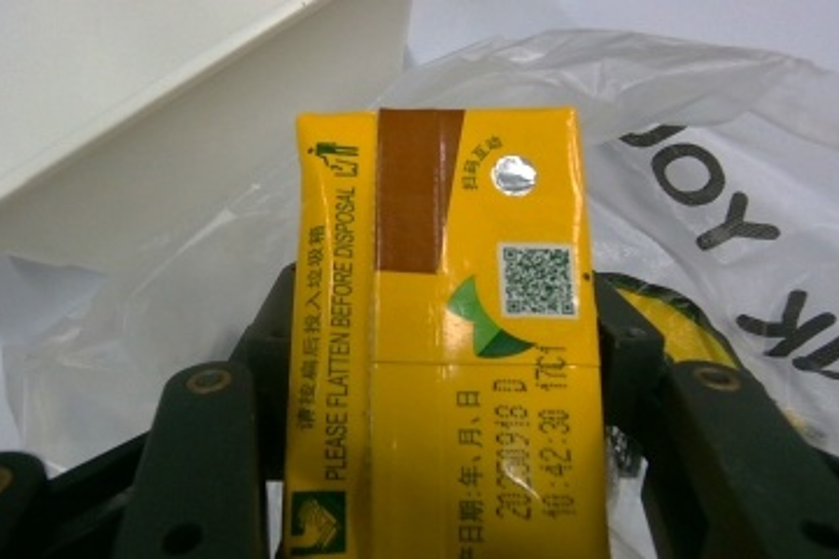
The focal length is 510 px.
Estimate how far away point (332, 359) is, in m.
0.075
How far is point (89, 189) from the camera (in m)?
0.145
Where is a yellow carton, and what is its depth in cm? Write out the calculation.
Location: (443, 455)
Endpoints: (294, 334), (595, 334)
Span in the image = 595 − 294 = 301 px
Real span ≈ 4.5 cm
Distance = focal length × real span ÷ span in the image = 510 × 4.5 ÷ 301 = 7.6 cm
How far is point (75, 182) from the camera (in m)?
0.139
